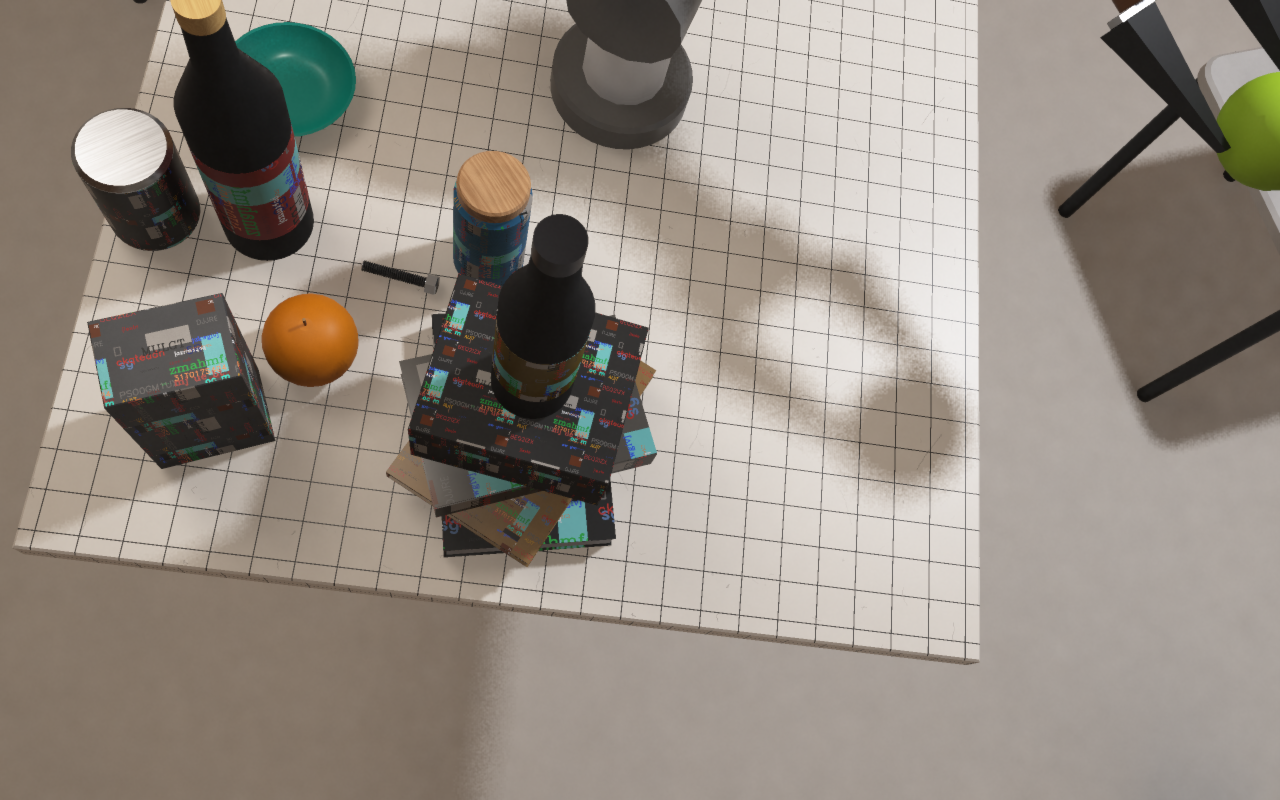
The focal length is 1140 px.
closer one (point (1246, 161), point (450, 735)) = point (1246, 161)
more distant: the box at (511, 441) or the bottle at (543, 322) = the box
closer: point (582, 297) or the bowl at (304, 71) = point (582, 297)
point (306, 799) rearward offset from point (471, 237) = 74.1 centimeters
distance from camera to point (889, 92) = 113.2 centimeters
